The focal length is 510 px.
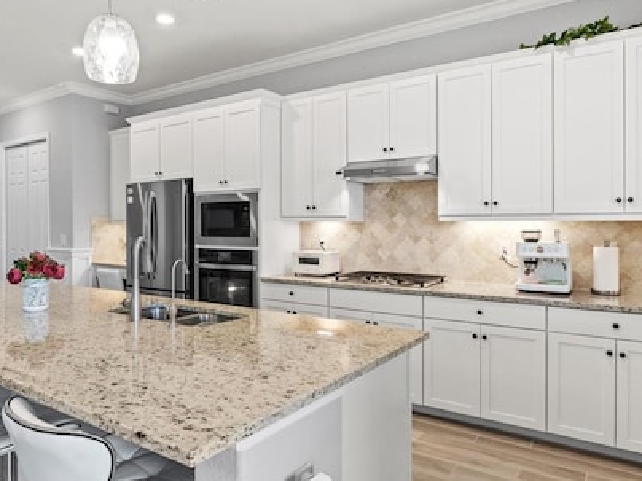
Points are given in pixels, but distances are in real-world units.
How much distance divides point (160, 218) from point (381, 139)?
2.25 metres

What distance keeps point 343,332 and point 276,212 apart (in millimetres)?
2315

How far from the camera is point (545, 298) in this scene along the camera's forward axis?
3.11 metres

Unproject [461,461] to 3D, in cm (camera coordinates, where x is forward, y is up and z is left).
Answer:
(294, -123, -78)

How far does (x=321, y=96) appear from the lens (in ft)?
13.5

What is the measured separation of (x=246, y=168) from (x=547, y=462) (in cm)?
293

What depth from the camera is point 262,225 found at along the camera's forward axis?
13.6 ft

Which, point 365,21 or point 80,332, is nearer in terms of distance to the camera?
point 80,332

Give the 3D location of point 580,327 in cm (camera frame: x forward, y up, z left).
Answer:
(299, -49, -145)

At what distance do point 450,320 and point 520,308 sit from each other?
44 cm

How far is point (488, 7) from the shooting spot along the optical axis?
11.8 ft

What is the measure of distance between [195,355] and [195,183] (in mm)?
3060

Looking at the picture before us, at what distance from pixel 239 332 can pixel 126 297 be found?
48.3 inches

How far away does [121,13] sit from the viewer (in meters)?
3.52

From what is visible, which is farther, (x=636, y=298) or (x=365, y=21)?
(x=365, y=21)

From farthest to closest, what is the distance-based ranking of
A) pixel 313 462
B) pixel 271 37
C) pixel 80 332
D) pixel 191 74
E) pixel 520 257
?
1. pixel 191 74
2. pixel 271 37
3. pixel 520 257
4. pixel 80 332
5. pixel 313 462

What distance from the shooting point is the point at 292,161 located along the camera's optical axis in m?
4.28

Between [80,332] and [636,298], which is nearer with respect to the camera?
[80,332]

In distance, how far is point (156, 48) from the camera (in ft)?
14.0

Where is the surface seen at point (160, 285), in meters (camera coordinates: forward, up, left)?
(4.75, -0.43, 1.54)

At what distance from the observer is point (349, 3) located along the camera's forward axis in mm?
3521

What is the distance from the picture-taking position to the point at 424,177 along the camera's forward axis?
364cm

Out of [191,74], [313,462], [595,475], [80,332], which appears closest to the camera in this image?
[313,462]
